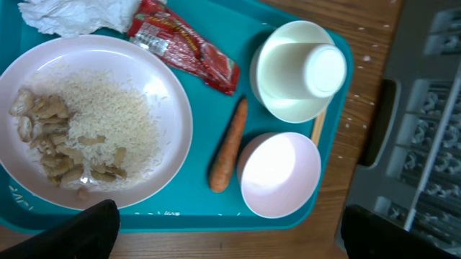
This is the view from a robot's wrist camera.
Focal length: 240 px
**Question:** how far r the fingers from the carrot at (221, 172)
[A] 124 millimeters [B] 202 millimeters [C] 329 millimeters
**Answer:** B

**Question:** Estimate the left/right move needed to align the gripper with the red wrapper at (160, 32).
[A] right 73 millimeters [B] left 73 millimeters
**Answer:** B

**Question:** Tool tip moves 140 millimeters along its heading. Still short of the red wrapper afterwards?
[A] No [B] Yes
**Answer:** B

